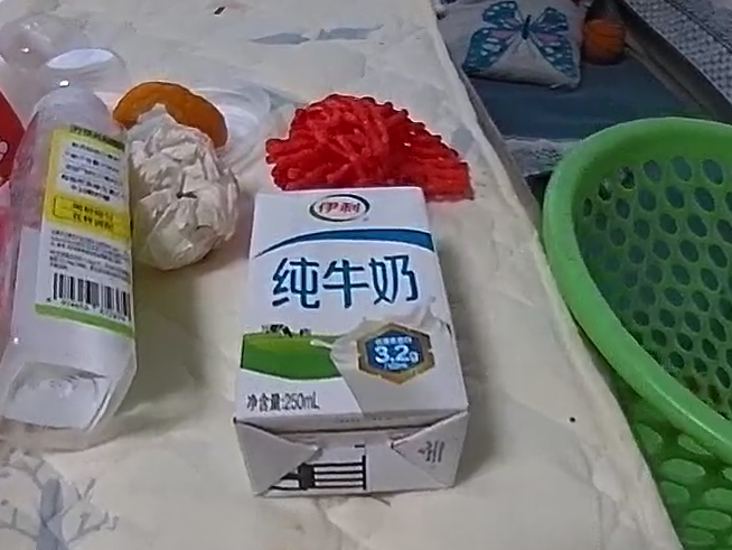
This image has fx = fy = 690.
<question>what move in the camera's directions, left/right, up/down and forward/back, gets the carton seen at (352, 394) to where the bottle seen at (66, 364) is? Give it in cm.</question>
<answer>8.4 left, then 0.8 up, then 0.6 forward</answer>
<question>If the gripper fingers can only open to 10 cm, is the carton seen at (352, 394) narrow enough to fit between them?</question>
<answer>yes</answer>
